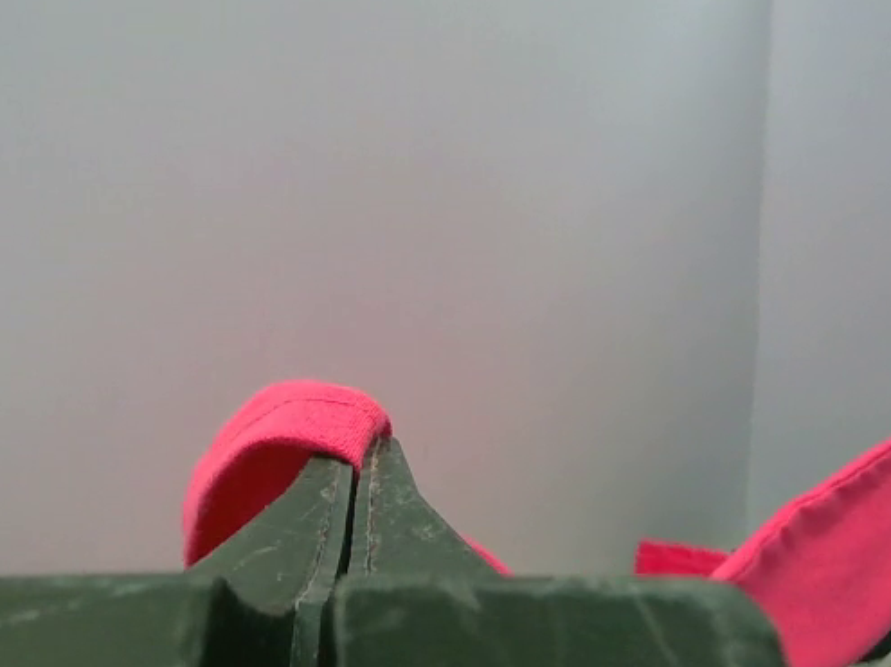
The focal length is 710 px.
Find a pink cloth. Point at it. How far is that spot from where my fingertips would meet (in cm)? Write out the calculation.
Where the fingertips would meet: at (362, 444), depth ≈ 14.9 cm
Pink cloth: at (839, 563), depth ≈ 28.7 cm
Ahead = object depth - fingertip depth = 28.7 - 14.9 = 13.8 cm
Right of the fingertips ≈ 19.1 cm
Down from the fingertips ≈ 6.4 cm
Straight-line distance = √(ahead² + right² + down²) = √(13.8² + 19.1² + 6.4²) = 24.4 cm
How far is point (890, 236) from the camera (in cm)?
79.9
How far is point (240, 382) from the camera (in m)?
0.639
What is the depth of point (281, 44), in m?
0.586
